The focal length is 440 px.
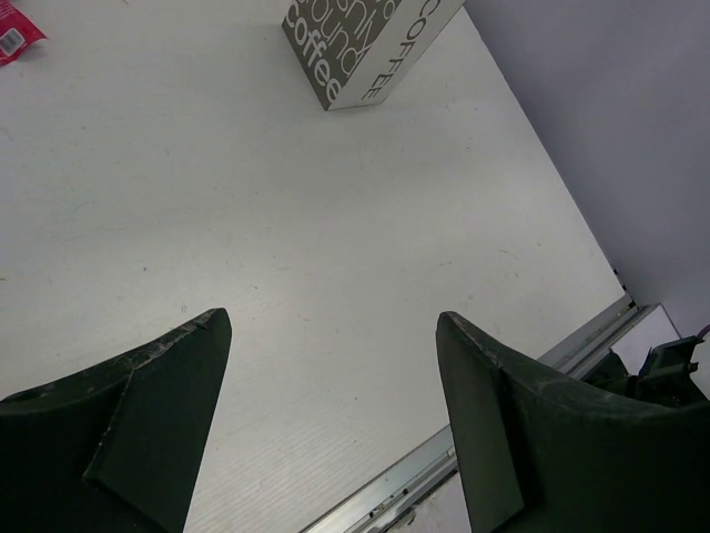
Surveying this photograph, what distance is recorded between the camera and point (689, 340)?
46.9cm

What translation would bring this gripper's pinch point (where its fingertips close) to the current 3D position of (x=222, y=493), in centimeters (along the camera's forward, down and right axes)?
(17.9, 15.2, -8.9)

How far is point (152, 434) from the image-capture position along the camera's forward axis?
0.093 m

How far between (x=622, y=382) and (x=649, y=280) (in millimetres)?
302

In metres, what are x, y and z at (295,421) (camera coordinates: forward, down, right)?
(0.374, 0.130, -0.044)

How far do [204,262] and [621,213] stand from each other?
26.92 inches

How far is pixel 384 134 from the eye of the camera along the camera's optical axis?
0.552m

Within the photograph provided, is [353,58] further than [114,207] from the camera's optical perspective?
Yes

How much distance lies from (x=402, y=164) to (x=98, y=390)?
0.508 meters

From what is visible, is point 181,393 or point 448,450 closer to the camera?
point 181,393

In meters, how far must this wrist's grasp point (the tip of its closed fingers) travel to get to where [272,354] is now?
0.250

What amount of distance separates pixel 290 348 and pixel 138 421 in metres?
0.310

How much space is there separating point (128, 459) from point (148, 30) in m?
0.481

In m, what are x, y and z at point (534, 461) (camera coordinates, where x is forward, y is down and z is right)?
(0.071, 0.031, 0.031)

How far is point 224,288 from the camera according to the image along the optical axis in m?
0.385

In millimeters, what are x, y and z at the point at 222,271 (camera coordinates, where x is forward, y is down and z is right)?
(390, 1, -111)

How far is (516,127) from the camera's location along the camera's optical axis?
712 millimetres

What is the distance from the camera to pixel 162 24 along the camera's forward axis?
451 mm

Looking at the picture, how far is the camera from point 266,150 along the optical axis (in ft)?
1.503

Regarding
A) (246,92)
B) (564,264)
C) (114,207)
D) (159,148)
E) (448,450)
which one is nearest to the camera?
(114,207)

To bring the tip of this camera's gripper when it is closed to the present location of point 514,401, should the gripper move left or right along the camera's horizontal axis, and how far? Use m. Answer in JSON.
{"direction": "right", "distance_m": 0.036}

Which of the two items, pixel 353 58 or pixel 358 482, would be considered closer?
pixel 358 482

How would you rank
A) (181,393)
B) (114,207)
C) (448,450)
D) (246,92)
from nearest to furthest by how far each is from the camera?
(181,393) < (114,207) < (448,450) < (246,92)

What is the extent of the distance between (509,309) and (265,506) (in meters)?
0.370

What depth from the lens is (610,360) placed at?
0.608 m

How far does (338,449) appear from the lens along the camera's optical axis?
38.4 cm

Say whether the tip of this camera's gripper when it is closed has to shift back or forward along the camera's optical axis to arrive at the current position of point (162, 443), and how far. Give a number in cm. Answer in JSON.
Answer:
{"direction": "back", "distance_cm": 5.1}
